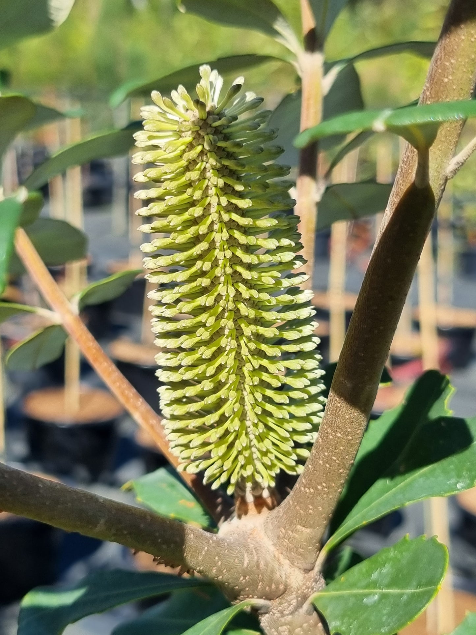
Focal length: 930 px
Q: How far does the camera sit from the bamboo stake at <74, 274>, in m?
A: 1.310 meters
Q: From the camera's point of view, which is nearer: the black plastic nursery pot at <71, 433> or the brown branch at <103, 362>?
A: The brown branch
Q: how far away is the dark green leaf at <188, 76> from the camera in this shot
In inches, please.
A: 13.2 inches
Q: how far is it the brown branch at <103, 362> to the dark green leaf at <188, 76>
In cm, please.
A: 10.8 centimeters
